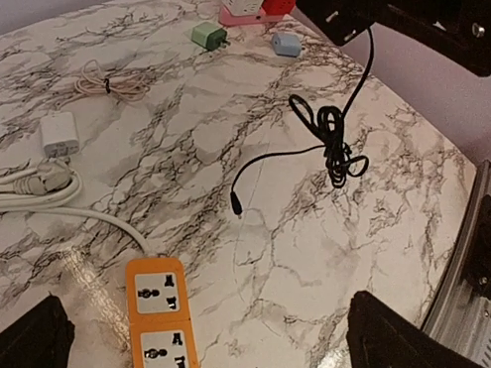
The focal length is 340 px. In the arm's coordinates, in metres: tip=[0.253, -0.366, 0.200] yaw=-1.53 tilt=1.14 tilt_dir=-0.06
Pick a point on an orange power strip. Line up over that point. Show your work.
Orange power strip: pixel (164, 347)
Going straight down, the gripper lands at: (164, 355)
Error right in the picture ≈ -0.001 m
Error up in the picture ≈ 0.006 m
Picture right, in the arm's axes = (cos(yaw), sin(yaw)) = (cos(-1.53), sin(-1.53)) = (0.041, -0.999)
Picture up, in the arm's axes = (-sin(yaw), cos(yaw)) = (0.999, 0.041)
Move = error right × picture right + error up × picture up = -0.001 × (0.041, -0.999) + 0.006 × (0.999, 0.041) = (0.006, 0.001) m
New position = tip + move = (0.253, -0.366) + (0.006, 0.001) = (0.259, -0.365) m
Length of the move = √(0.006² + 0.001²) = 0.006 m
Lined up before moving (within 0.02 m)? 0.006 < 0.02, so yes
